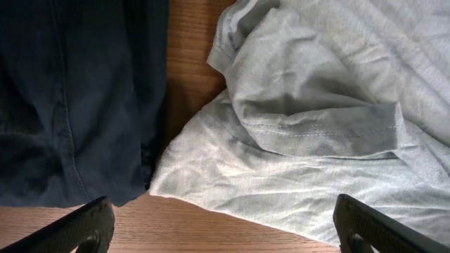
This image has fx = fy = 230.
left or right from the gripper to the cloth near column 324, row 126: right
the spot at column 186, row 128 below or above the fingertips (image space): above
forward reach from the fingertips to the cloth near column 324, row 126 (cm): 7
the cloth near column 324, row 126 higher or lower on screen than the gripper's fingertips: higher
